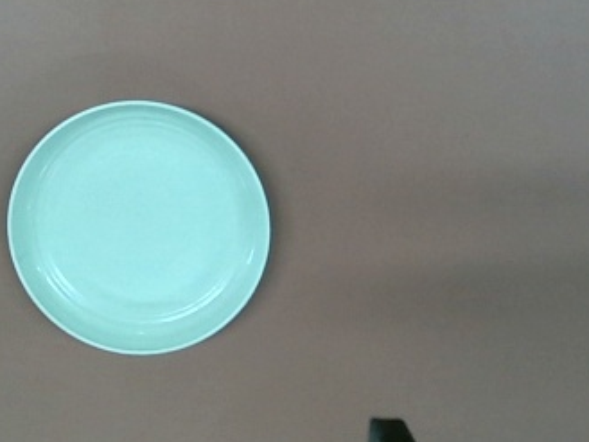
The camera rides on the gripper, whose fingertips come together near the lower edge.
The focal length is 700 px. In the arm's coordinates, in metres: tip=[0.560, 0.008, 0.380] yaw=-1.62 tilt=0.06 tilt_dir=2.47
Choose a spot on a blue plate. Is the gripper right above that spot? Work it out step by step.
Blue plate: pixel (137, 209)
Spot straight below the gripper: (215, 177)
Offset right in the image ≈ -0.062 m
Offset up in the image ≈ -0.025 m
Image right, in the arm's axes = (cos(yaw), sin(yaw)) = (cos(-1.62), sin(-1.62)) = (-0.049, -0.999)
Image up, in the arm's axes = (-sin(yaw), cos(yaw)) = (0.999, -0.049)
Move = offset right × image right + offset up × image up = -0.062 × (-0.049, -0.999) + (-0.025) × (0.999, -0.049) = (-0.022, 0.063) m
New position = tip + move = (0.560, 0.008) + (-0.022, 0.063) = (0.538, 0.071) m
Distance to move = √((-0.022)² + 0.063²) = 0.067 m
Lined up (within 0.02 m)? 0.067 ≥ 0.02, so no
